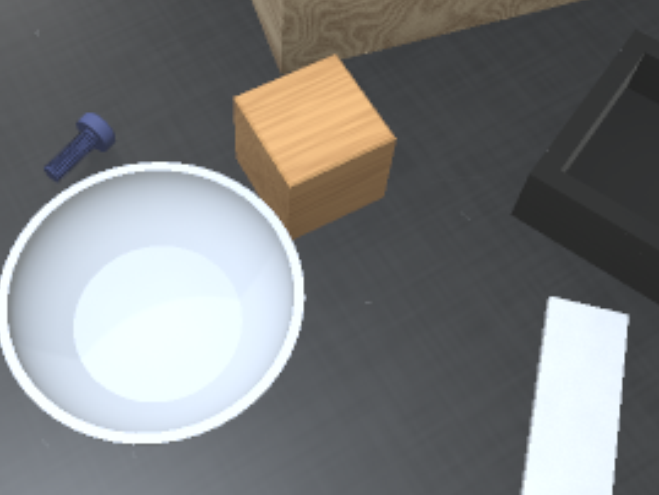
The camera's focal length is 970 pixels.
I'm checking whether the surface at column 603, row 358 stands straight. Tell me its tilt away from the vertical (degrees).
90
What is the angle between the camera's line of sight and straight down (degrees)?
27
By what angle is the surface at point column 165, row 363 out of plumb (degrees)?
90
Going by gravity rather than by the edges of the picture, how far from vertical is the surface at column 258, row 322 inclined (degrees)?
49
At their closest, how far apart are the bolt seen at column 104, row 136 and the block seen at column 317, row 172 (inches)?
1.8
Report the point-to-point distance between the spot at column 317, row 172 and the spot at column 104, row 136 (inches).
3.4
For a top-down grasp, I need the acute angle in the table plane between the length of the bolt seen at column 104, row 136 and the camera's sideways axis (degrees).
54
